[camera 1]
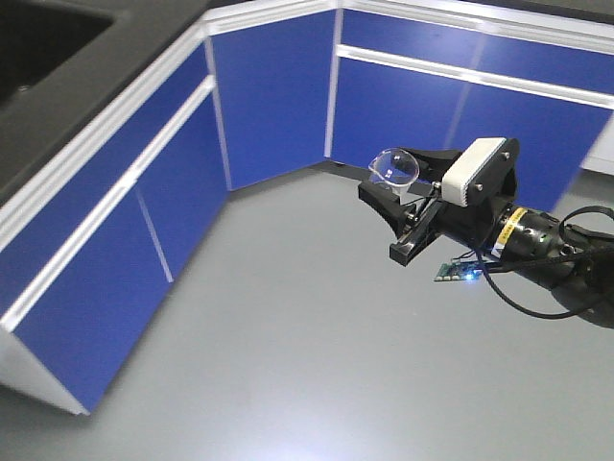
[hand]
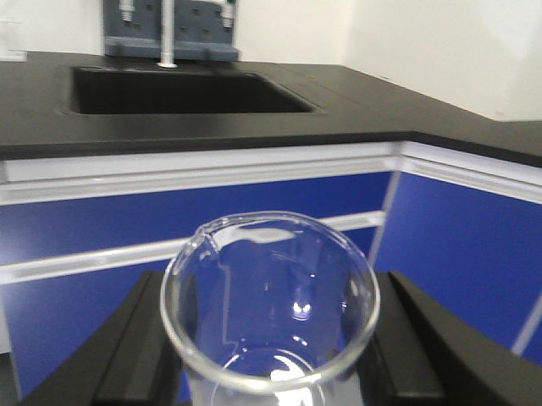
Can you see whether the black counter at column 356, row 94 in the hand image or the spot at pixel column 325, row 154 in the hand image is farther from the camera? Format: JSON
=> {"result": "black counter at column 356, row 94 in the hand image"}
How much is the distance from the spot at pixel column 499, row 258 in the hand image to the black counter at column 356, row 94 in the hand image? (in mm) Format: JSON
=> {"result_mm": 540}
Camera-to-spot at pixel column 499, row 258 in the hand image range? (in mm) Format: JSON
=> {"result_mm": 961}
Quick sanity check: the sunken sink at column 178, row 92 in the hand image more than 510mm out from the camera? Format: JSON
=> {"result": true}
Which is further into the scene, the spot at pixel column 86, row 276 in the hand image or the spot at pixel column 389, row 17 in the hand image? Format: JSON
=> {"result": "spot at pixel column 389, row 17 in the hand image"}
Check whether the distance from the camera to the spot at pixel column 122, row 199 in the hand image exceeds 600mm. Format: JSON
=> {"result": true}
